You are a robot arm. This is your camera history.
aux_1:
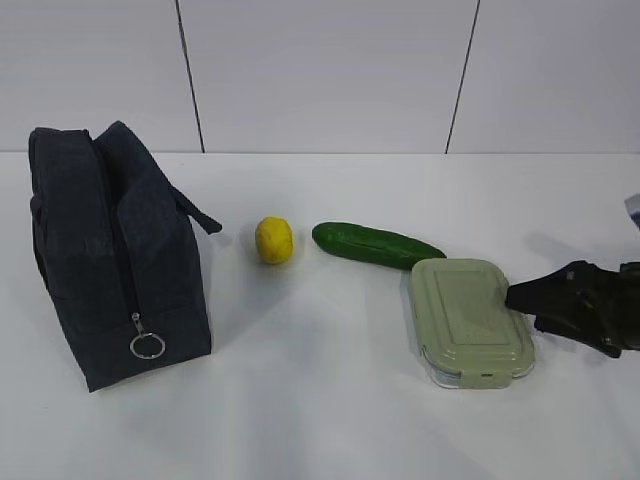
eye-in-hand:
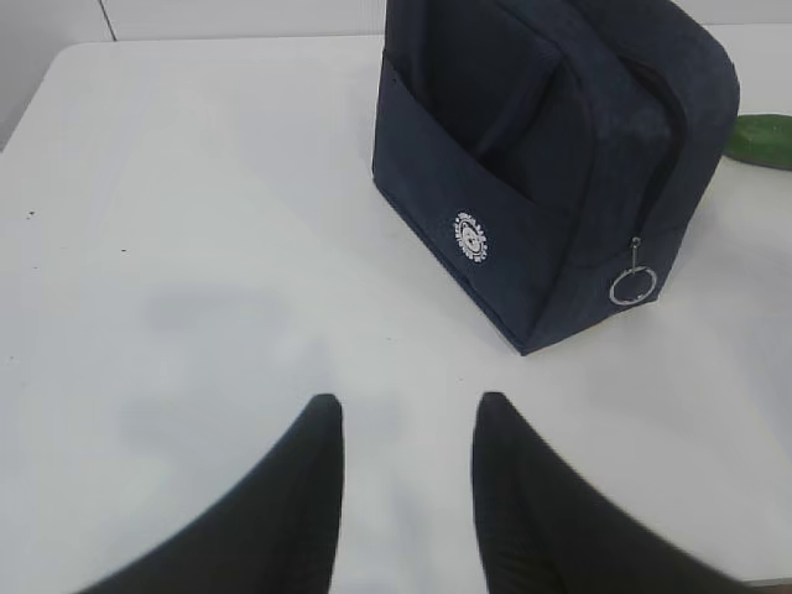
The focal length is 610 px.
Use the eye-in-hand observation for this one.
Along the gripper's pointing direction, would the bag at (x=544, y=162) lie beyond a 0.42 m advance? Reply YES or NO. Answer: NO
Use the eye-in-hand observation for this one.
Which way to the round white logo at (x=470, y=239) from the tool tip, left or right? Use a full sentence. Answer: With respect to the fingers, the round white logo at (x=470, y=239) is located on the right.
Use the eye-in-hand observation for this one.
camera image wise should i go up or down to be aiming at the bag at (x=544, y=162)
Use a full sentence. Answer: To line up on the bag at (x=544, y=162), the camera view shows the gripper should go up.
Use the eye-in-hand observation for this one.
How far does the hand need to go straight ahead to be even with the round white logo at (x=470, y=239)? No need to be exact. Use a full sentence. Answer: The along-axis distance from the fingertips to the round white logo at (x=470, y=239) works out to 0.27 m.
